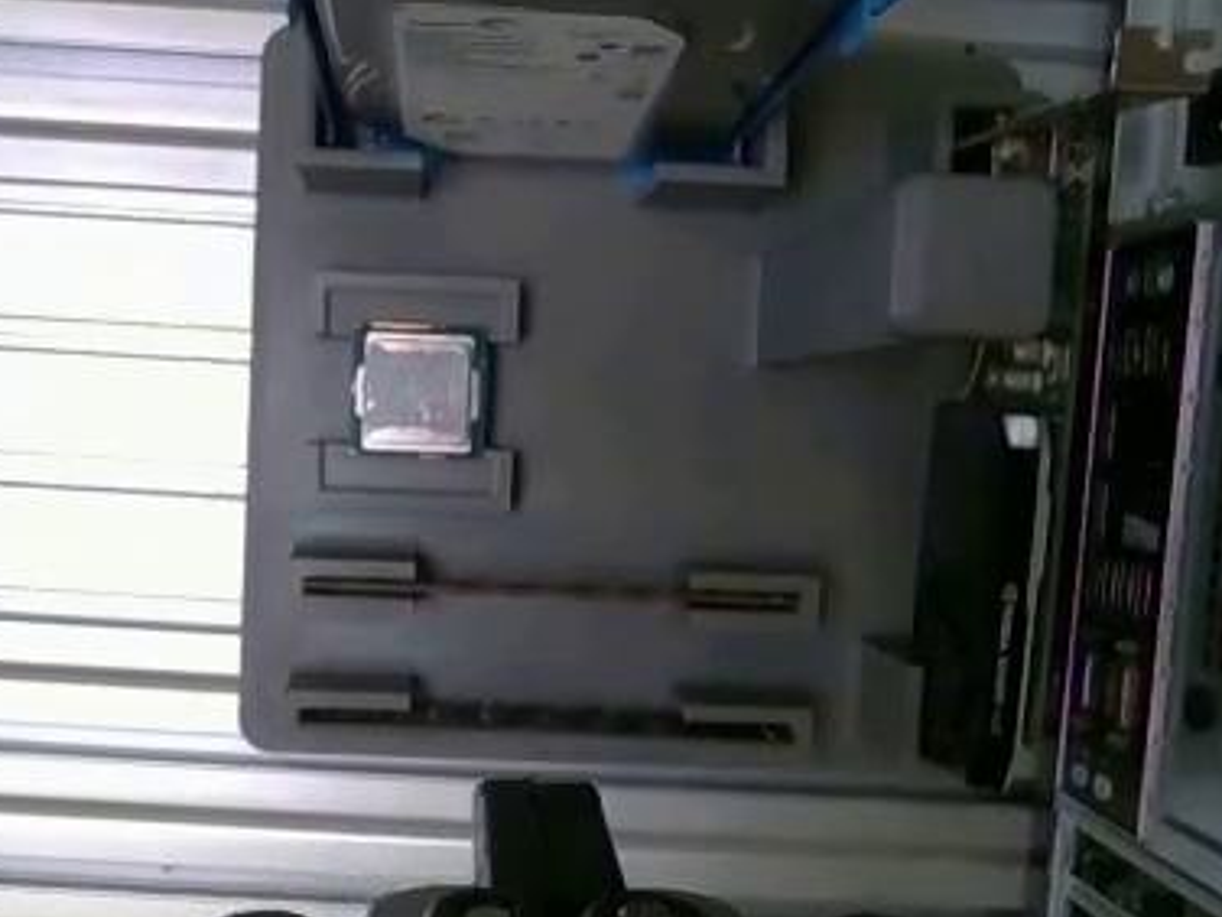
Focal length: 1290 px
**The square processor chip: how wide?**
0.036 metres.

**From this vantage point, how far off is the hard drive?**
0.238 metres.

